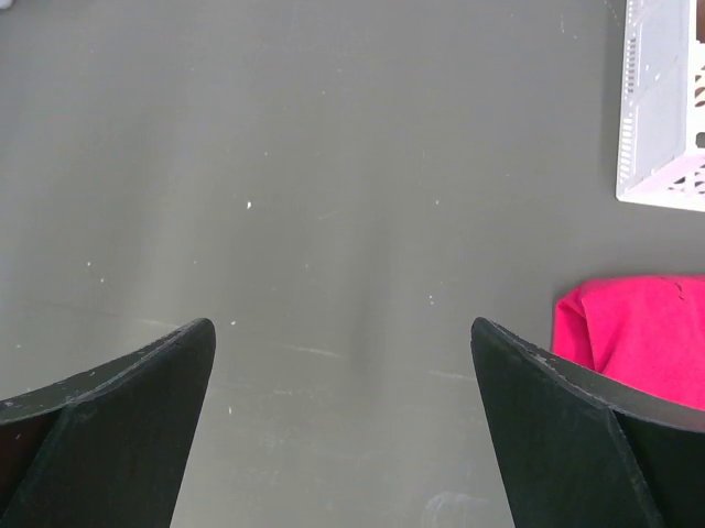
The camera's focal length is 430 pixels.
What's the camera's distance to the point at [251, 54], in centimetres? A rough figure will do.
42

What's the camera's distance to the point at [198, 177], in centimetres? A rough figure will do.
40

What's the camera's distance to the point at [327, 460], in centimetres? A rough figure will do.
34

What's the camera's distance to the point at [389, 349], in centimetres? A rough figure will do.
36

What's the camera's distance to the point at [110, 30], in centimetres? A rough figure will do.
44

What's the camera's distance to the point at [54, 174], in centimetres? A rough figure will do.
41

